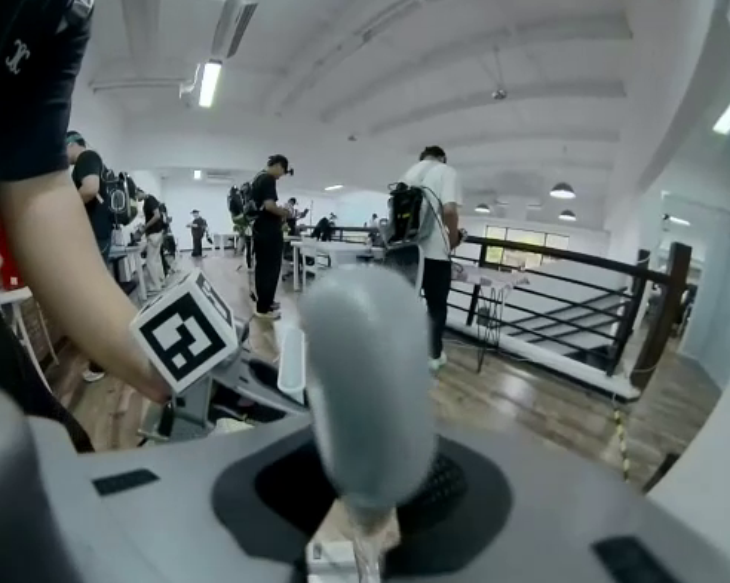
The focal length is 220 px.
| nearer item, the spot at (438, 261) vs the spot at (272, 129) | the spot at (438, 261) |
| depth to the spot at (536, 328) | 1.8 metres |
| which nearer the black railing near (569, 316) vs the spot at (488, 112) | the black railing near (569, 316) |
